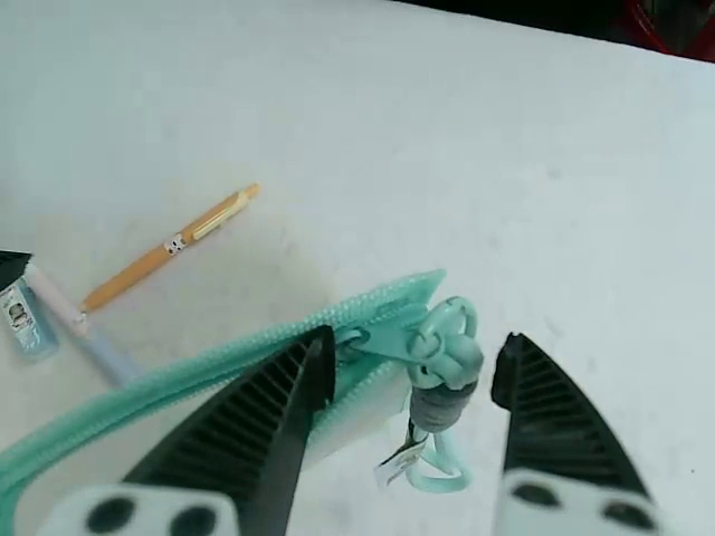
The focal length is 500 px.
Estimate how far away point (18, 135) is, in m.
0.387
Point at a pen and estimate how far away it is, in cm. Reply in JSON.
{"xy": [207, 222], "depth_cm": 35.5}
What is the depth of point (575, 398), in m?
0.103
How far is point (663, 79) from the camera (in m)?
0.405
